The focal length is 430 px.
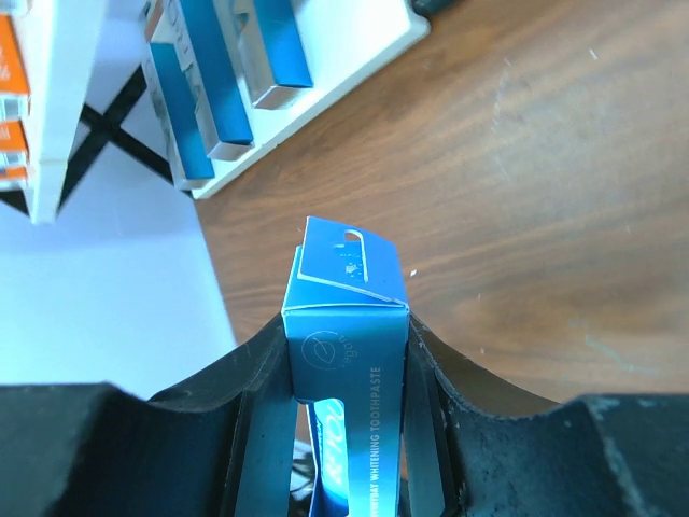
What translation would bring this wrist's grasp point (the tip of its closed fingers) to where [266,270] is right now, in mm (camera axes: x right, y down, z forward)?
(-118, -10, 436)

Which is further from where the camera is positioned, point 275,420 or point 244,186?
point 244,186

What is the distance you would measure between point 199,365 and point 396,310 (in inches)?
27.88

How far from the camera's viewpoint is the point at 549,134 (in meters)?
0.261

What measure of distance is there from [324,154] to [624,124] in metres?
0.270

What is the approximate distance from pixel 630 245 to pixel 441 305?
15.4 cm

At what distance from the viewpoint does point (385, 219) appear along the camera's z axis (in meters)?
0.388

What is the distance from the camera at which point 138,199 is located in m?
0.704

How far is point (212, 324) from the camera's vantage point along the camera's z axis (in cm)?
75.9

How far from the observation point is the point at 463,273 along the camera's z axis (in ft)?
1.107

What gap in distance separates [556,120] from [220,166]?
419 mm

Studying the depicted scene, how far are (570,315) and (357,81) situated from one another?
24.6 centimetres

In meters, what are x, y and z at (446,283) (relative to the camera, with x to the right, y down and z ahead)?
(0.078, 0.015, 0.354)

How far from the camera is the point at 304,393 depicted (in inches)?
4.78

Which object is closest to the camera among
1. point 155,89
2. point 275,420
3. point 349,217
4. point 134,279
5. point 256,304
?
point 275,420

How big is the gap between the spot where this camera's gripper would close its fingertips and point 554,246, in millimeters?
187

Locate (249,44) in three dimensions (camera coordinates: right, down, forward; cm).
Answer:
(-8.9, -18.9, 36.0)

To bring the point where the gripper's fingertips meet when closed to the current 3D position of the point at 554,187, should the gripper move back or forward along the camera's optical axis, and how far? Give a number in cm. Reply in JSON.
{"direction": "forward", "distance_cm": 11.8}

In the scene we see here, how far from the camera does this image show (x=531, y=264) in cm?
29.2

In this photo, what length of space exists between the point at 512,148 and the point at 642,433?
27.8cm

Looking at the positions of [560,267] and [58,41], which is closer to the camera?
[58,41]

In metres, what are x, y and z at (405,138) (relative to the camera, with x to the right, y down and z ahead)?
(0.043, -0.104, 0.346)

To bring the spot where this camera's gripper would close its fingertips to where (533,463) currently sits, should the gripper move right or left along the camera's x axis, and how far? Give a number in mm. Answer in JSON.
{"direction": "right", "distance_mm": 20}

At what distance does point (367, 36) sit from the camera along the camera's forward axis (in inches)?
12.39

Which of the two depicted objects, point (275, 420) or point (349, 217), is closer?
point (275, 420)

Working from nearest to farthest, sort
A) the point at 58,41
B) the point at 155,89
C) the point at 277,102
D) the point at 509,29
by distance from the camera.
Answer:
the point at 58,41, the point at 509,29, the point at 277,102, the point at 155,89

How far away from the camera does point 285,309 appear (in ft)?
0.361
